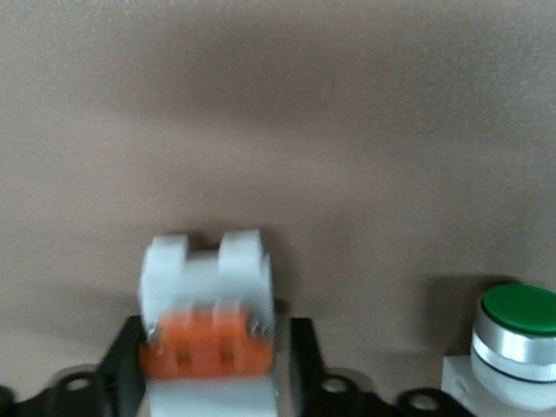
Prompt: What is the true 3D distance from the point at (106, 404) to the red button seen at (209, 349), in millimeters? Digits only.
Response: 37

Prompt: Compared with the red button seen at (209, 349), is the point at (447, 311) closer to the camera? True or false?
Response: false

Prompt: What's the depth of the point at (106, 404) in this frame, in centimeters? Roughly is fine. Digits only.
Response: 11

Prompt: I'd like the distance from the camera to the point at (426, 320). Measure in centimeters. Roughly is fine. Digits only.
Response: 17

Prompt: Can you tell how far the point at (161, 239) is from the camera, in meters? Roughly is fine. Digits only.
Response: 0.16

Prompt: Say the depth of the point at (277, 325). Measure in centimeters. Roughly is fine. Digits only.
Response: 17

